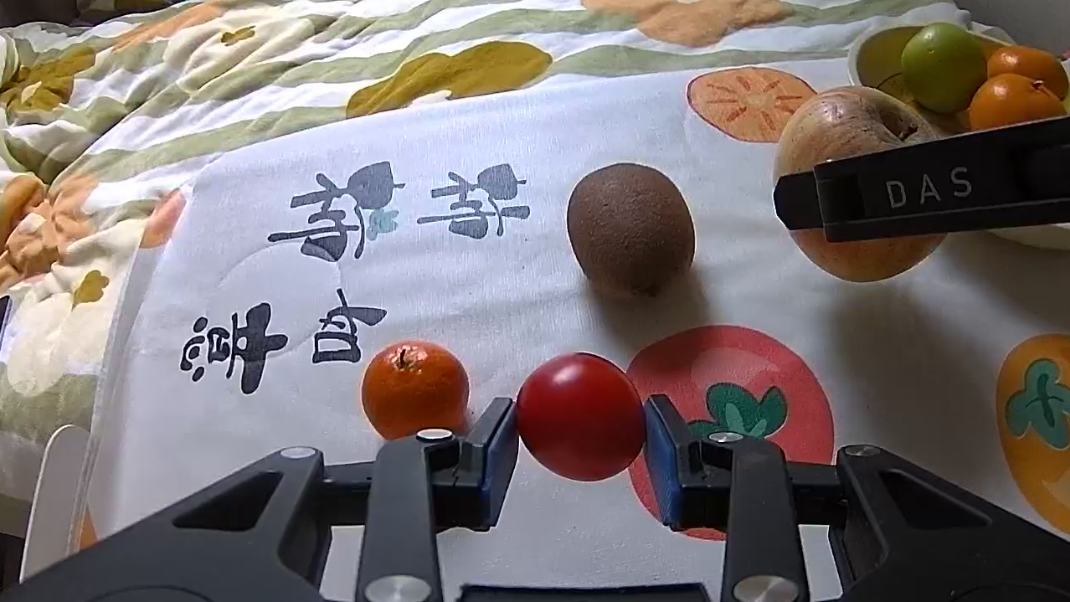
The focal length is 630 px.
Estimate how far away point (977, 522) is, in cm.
7.2
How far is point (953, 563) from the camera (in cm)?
6.0
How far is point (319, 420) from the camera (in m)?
0.21
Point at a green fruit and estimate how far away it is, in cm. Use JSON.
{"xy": [943, 62], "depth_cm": 29.0}
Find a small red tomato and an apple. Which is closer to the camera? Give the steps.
Small red tomato: pixel (581, 414), depth: about 13.4 cm
Apple: pixel (841, 122), depth: about 19.0 cm
Compare the depths: 13.4 < 19.0
Closer: small red tomato
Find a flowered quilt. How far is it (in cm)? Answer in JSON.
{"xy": [64, 141], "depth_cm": 69.3}
